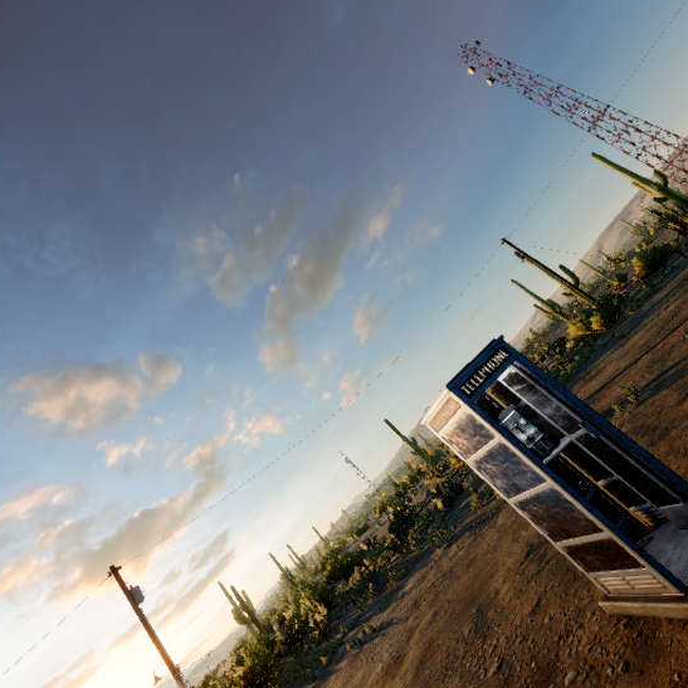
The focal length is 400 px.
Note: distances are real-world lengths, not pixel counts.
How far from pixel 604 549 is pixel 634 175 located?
37015 mm

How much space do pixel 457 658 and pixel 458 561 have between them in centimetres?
446

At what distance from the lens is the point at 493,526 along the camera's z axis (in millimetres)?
10538

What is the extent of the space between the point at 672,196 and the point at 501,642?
3642 cm

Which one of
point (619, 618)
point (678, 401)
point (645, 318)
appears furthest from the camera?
point (645, 318)

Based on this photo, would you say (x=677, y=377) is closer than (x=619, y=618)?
No

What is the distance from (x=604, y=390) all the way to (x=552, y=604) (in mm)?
9514

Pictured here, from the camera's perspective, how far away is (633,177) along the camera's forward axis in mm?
31780

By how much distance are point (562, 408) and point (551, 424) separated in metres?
0.62

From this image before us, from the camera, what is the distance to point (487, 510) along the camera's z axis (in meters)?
12.4

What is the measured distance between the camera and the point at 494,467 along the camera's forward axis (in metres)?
4.48

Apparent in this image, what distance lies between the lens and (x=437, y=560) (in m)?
12.4

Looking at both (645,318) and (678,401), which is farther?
(645,318)

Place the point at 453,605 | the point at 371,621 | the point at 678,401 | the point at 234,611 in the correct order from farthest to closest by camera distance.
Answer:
the point at 234,611 > the point at 371,621 > the point at 453,605 > the point at 678,401

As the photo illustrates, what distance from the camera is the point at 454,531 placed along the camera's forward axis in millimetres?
13452

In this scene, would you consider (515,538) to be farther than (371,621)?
No

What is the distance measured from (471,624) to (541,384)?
479 centimetres

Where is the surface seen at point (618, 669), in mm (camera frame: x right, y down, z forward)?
(2413, 2886, 3614)

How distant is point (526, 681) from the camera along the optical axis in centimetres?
445

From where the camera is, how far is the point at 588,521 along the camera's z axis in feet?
12.6

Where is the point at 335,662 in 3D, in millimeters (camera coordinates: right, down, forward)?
(-284, 9723, 12096)

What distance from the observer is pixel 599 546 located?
3.93 m

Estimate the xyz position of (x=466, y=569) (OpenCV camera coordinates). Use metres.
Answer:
(2.85, 5.32, 9.51)
